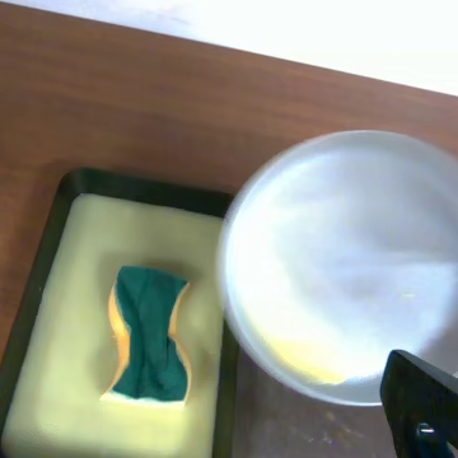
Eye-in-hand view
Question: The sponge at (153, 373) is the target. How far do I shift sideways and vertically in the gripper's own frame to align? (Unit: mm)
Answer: It's 23 mm left and 183 mm down in the gripper's frame.

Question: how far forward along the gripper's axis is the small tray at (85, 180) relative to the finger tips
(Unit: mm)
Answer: The small tray at (85, 180) is 337 mm ahead.

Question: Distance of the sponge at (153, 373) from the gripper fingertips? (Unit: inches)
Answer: Looks like 10.2 in.

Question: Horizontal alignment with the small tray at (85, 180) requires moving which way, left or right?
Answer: Easy: left.

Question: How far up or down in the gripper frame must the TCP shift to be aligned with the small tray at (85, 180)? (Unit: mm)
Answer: Go 70 mm down.

